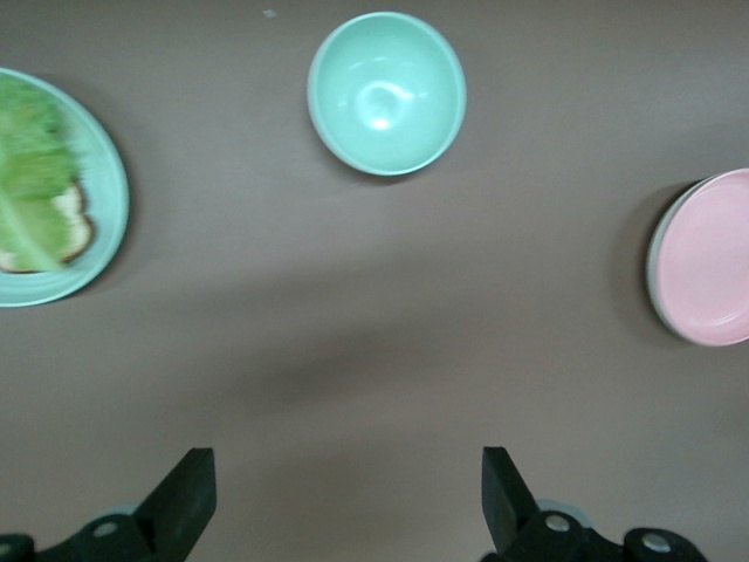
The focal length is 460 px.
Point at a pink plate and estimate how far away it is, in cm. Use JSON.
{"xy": [698, 260], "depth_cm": 51.6}
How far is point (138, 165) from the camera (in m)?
0.419
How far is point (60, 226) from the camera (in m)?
0.393
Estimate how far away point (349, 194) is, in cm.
45.2
